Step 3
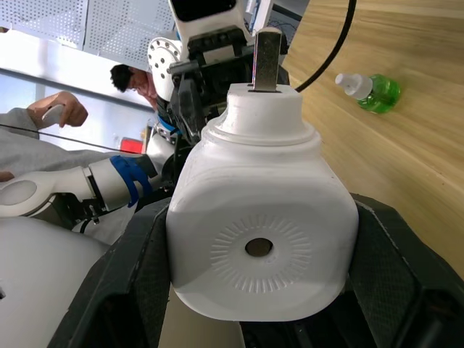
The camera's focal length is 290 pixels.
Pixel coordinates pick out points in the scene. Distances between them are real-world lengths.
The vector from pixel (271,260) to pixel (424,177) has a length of 28.3 cm.
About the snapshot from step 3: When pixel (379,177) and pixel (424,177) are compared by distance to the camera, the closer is pixel (424,177).
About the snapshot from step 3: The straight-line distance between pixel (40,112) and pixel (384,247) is 96.9 cm.
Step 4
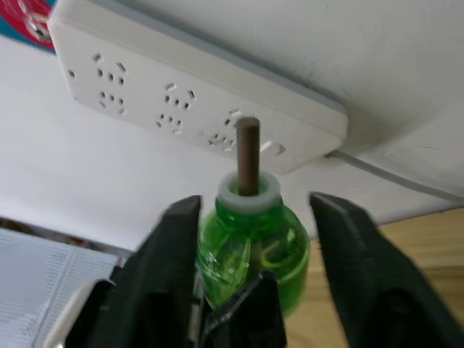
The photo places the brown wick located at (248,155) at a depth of 8.8 cm.
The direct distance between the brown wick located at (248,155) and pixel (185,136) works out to 13.3 cm.
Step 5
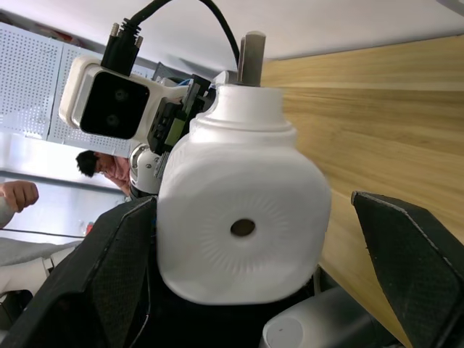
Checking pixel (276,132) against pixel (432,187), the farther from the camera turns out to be pixel (432,187).
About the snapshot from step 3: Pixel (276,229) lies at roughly 8.1 cm from the camera.
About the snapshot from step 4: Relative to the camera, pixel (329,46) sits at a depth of 15.1 cm.
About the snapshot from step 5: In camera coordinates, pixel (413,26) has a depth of 30.1 cm.
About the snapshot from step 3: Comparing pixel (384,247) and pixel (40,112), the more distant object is pixel (40,112).
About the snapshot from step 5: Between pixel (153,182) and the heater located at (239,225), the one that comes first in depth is the heater located at (239,225).
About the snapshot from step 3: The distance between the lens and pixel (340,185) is 7.9 cm.
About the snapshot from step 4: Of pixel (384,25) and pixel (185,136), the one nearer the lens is pixel (384,25).
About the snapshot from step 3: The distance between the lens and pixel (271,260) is 8.7 cm.
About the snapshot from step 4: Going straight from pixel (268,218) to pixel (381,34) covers 11.4 cm.
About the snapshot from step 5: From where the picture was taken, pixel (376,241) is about 8.9 cm away.
